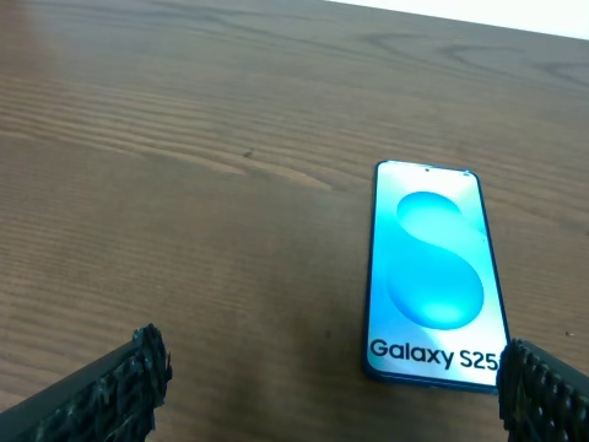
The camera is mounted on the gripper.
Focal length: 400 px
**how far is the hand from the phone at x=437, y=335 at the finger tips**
5in.

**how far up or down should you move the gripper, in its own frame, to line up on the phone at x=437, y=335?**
Down: 3in.

